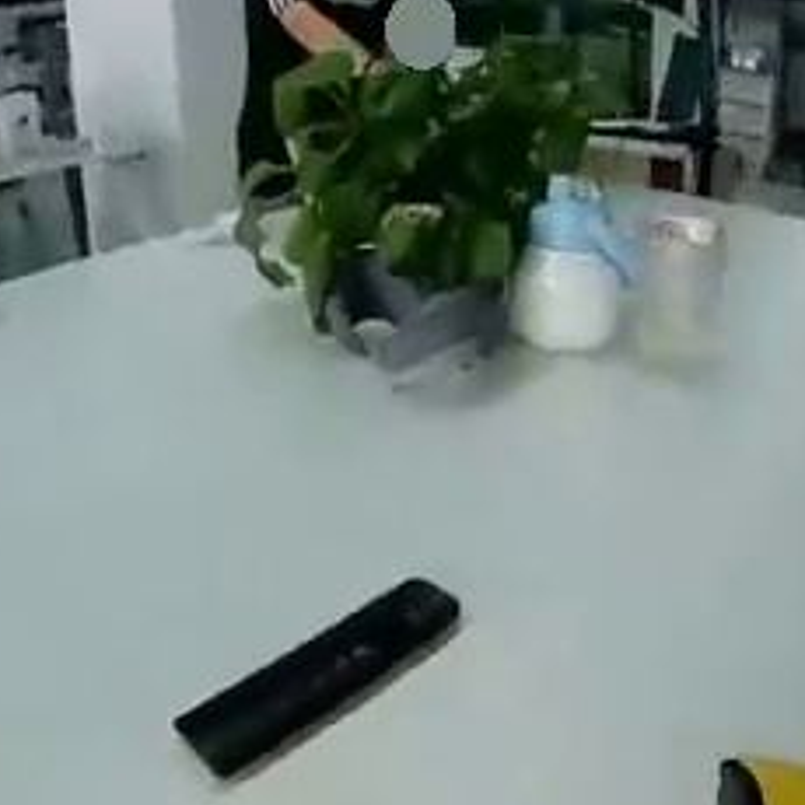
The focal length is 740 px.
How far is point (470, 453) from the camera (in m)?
0.506
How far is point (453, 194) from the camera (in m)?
0.635
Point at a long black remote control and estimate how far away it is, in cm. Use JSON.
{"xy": [316, 680], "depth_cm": 31.6}
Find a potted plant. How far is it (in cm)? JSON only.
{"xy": [425, 166], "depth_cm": 62.5}
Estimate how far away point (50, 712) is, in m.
0.316
